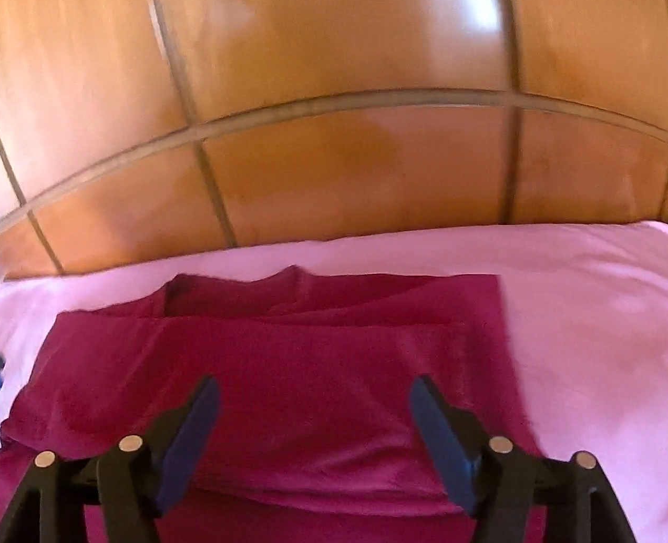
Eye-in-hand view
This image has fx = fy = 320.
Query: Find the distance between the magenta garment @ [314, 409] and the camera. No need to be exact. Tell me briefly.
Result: About 0.15 meters from the camera.
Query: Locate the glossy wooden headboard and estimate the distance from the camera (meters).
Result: [340, 104], 0.33 meters
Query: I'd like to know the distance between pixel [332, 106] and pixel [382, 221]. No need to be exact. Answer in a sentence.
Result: I'd say 0.16 meters.
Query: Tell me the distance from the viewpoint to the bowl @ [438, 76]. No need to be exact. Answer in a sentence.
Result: This photo doesn't show any bowl.
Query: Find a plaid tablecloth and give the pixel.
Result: I can't answer that: there isn't a plaid tablecloth in the photo.
